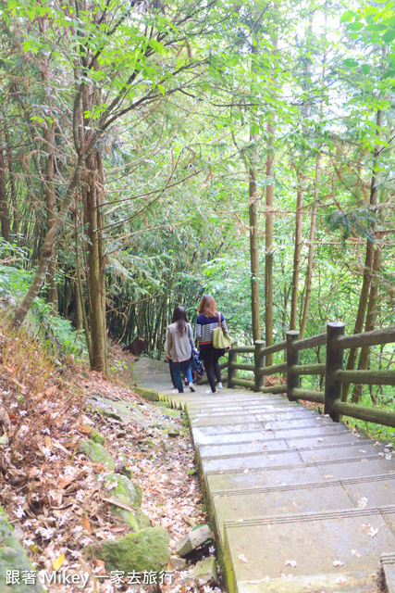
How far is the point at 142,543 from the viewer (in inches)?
73.2

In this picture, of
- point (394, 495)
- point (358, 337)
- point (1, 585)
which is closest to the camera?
point (1, 585)

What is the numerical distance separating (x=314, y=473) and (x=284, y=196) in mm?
10440

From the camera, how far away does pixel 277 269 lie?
472 inches

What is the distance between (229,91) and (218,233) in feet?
16.4

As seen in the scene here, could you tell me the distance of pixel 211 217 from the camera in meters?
8.06

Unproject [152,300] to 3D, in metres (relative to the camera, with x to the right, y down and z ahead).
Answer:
(-1.55, 0.14, 12.88)

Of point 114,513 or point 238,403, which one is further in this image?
point 238,403

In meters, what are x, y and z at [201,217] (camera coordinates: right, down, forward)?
(0.07, -1.52, 7.23)

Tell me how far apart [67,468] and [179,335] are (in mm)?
4811

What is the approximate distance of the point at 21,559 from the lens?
1262 mm

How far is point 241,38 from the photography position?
4.37m

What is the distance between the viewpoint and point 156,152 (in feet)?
18.2

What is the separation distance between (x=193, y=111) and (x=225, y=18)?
2.05 m

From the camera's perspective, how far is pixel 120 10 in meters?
4.88

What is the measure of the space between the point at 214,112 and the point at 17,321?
5376mm

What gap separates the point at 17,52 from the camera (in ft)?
16.9

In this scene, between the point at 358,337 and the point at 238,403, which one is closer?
the point at 358,337

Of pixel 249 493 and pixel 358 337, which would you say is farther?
pixel 358 337

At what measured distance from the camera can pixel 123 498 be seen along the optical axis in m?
2.29

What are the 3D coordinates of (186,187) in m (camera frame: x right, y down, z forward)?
(-0.21, -2.09, 7.26)

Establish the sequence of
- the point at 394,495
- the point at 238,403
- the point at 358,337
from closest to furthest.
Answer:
the point at 394,495, the point at 358,337, the point at 238,403

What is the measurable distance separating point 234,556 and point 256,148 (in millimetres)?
6017
